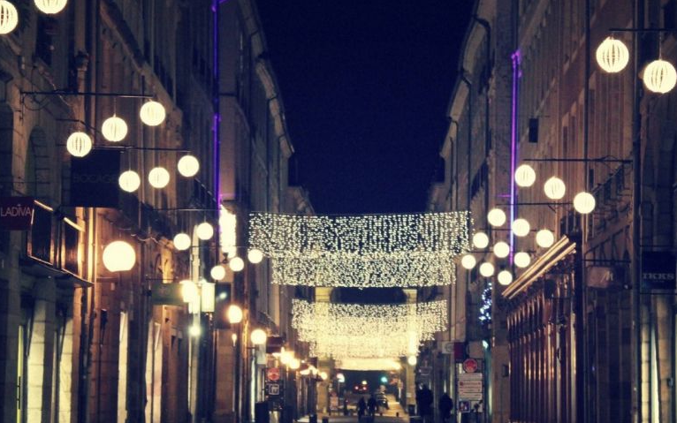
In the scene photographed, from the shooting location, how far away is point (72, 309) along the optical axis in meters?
35.1

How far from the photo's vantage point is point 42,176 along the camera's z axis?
3218 cm

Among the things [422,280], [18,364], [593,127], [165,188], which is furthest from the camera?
[422,280]

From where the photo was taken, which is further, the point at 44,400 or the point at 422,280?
the point at 422,280

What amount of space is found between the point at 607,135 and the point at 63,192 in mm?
13387

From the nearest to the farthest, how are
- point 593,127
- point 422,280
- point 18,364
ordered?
point 18,364, point 593,127, point 422,280

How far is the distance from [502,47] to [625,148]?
1562 inches

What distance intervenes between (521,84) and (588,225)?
24.3 m

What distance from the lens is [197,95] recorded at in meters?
63.1

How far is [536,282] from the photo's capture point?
193ft

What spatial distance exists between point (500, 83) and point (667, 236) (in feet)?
142

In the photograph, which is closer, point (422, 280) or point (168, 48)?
point (168, 48)

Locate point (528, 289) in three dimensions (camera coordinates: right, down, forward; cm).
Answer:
(675, 276, 6226)

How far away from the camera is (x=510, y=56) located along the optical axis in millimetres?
72869

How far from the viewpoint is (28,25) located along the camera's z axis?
2919 cm

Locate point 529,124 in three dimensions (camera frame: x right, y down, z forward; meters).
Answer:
(6.41, -2.93, 58.84)

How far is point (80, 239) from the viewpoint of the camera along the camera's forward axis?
3468 cm

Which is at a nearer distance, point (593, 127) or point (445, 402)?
point (593, 127)

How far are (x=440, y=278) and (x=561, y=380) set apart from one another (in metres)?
23.7

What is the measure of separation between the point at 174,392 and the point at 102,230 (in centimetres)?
1816

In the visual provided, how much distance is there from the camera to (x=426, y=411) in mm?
77155

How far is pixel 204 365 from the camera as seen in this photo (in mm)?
65621

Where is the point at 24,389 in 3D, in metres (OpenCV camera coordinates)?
(-5.64, 3.20, 31.79)
